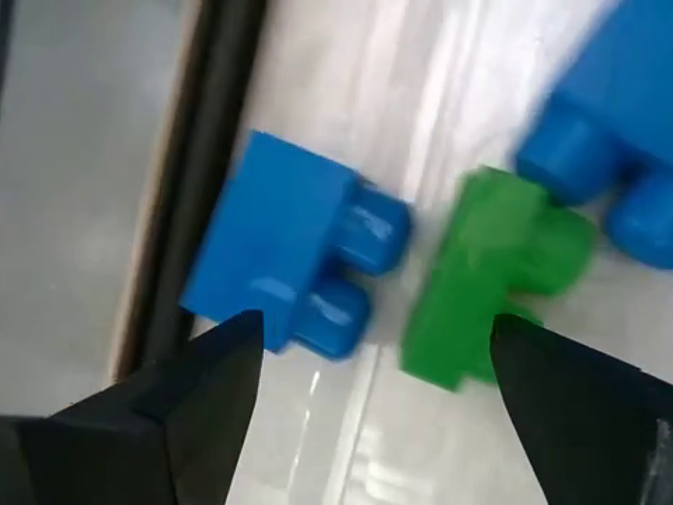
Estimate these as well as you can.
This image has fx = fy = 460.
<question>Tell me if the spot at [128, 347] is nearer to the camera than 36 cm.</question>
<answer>Yes</answer>
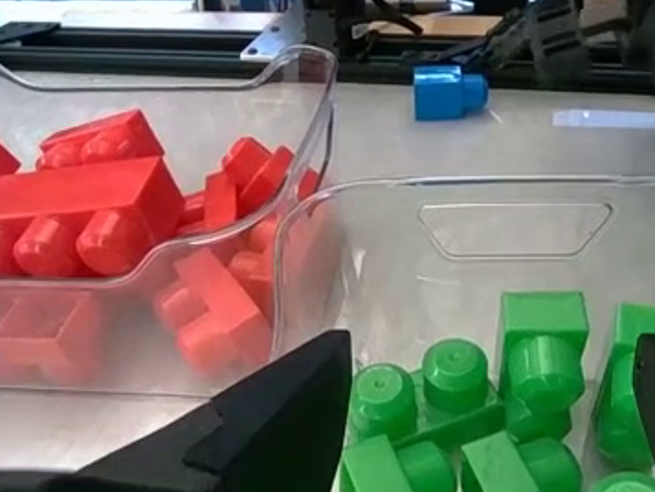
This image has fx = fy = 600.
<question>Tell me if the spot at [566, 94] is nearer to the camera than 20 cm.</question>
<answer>No</answer>
